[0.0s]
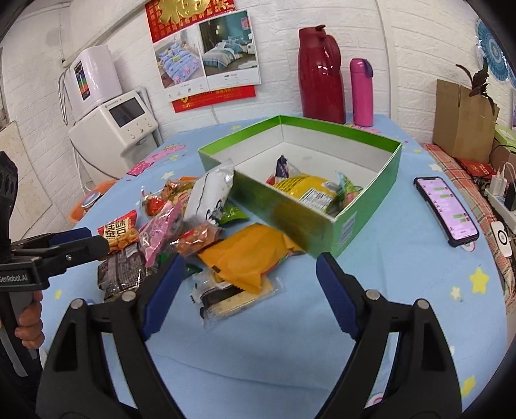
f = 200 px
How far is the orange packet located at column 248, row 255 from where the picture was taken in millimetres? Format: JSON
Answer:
{"answer_mm": 176}
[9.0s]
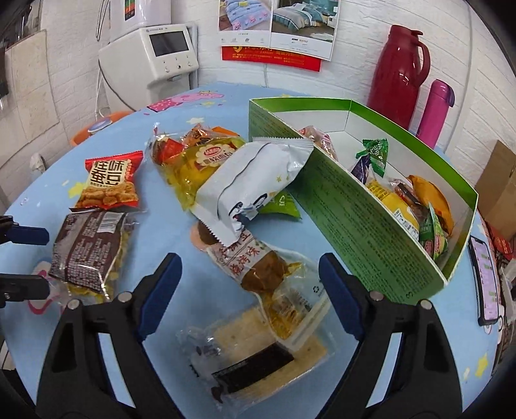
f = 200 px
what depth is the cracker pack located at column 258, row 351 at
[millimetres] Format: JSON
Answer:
{"answer_mm": 91}
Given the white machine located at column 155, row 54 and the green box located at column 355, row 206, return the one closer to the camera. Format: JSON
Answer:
{"answer": "green box"}
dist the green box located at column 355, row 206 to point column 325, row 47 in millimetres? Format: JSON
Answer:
{"answer_mm": 540}
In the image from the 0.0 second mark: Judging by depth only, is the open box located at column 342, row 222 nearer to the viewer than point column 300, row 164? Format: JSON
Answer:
{"answer": true}
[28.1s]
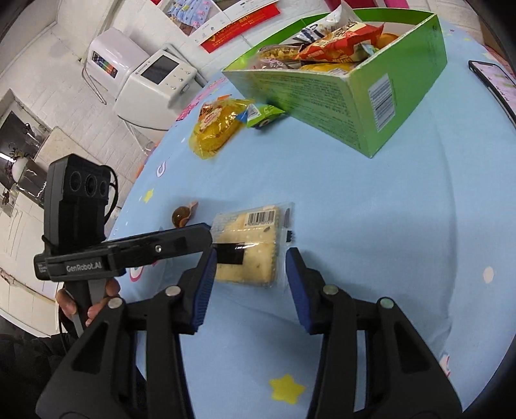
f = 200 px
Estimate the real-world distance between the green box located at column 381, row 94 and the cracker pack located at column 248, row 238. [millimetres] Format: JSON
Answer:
{"answer_mm": 141}
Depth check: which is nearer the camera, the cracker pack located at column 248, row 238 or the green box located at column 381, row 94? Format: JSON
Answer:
{"answer": "green box"}
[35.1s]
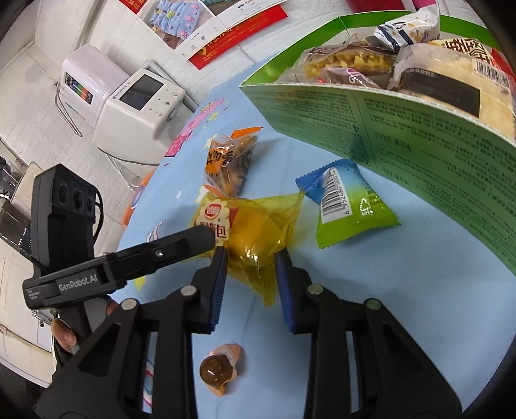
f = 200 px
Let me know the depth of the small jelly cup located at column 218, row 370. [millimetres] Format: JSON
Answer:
{"answer_mm": 98}
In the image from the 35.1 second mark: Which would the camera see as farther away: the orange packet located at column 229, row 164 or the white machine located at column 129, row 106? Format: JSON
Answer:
{"answer": "white machine"}
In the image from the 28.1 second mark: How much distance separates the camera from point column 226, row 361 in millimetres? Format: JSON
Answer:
{"answer_mm": 111}
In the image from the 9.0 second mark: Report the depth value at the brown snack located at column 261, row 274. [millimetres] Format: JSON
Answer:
{"answer_mm": 118}
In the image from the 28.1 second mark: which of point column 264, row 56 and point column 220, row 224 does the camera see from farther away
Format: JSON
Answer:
{"answer": "point column 264, row 56"}
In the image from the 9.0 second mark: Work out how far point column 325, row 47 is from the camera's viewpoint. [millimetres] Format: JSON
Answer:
{"answer_mm": 402}
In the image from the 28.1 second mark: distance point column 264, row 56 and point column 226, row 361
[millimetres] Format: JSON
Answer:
{"answer_mm": 341}
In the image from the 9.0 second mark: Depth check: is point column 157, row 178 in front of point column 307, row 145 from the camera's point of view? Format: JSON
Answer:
{"answer": false}
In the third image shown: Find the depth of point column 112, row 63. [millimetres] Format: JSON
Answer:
{"answer_mm": 522}
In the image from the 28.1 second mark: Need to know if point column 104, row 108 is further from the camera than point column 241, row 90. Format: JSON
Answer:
{"answer": true}
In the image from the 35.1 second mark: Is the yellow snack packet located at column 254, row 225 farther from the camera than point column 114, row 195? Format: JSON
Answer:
{"answer": false}
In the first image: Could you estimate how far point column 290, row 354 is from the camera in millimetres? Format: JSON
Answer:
{"answer_mm": 127}
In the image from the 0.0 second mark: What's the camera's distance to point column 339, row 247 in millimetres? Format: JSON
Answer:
{"answer_mm": 180}
